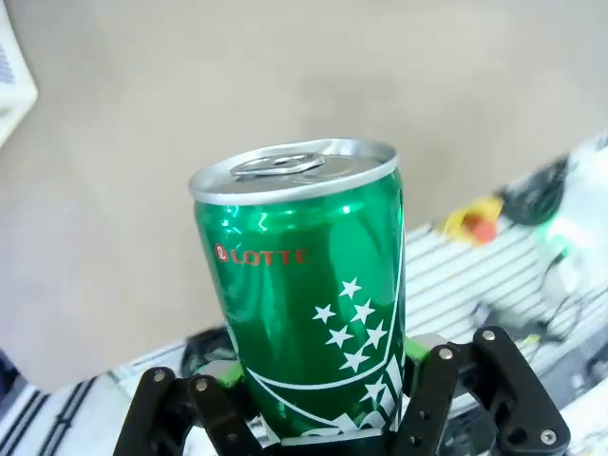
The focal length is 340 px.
### Depth ordering question: the surface at (x=197, y=64) in front of the surface at (x=340, y=325) relative to the camera? (Y/N)
N

### Depth ordering question: the green can at (x=309, y=304) in front of the surface at (x=378, y=16) relative to the camera? (Y/N)
Y

### Depth ordering question: the surface at (x=108, y=256) in front of the surface at (x=400, y=44) relative to the camera? (Y/N)
N

### Depth ordering question: the surface at (x=537, y=243) in front of the surface at (x=496, y=391) relative to the camera? (Y/N)
N

### Kindly provide the distance between the green can at (x=309, y=304) and the surface at (x=108, y=256).
~369 mm

